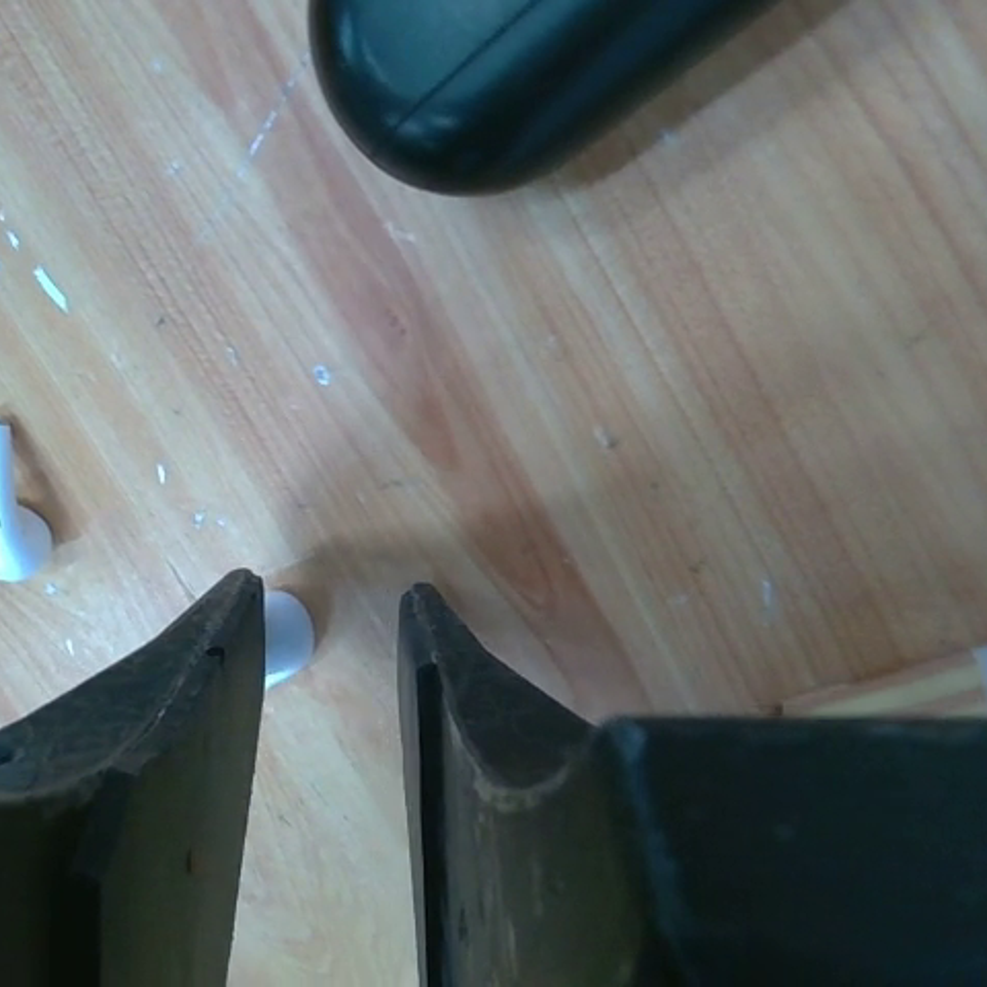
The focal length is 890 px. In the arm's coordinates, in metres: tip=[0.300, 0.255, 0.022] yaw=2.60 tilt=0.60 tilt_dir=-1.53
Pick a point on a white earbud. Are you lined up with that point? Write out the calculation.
White earbud: at (5, 533)
Where the gripper would land if lowered straight down: (346, 574)
Offset right in the image ≈ -0.067 m
Offset up in the image ≈ 0.002 m
Image right, in the arm's axes = (cos(yaw), sin(yaw)) = (cos(2.60), sin(2.60)) = (-0.857, 0.516)
Image up, in the arm's axes = (-sin(yaw), cos(yaw)) = (-0.516, -0.857)
Move = offset right · image right + offset up · image up = -0.067 · (-0.857, 0.516) + 0.002 · (-0.516, -0.857) = (0.056, -0.036) m
New position = tip + move = (0.300, 0.255) + (0.056, -0.036) = (0.356, 0.219) m
Length of the move = √(0.056² + (-0.036)²) = 0.067 m
Lined up (within 0.02 m)? 0.067 ≥ 0.02, so no
